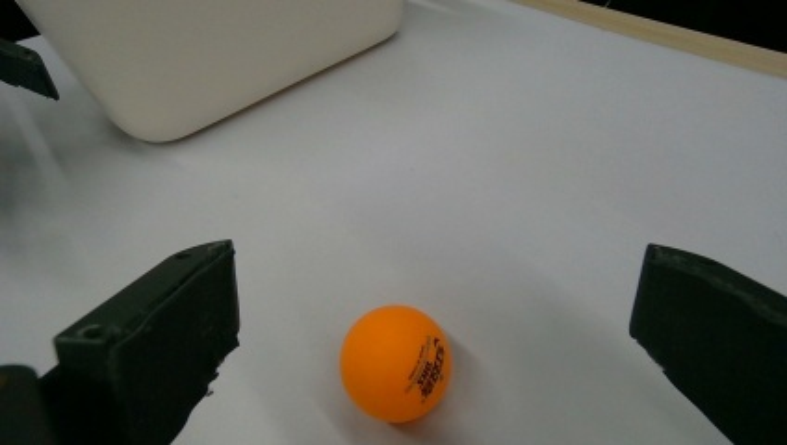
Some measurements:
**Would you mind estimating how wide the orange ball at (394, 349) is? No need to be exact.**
37 millimeters

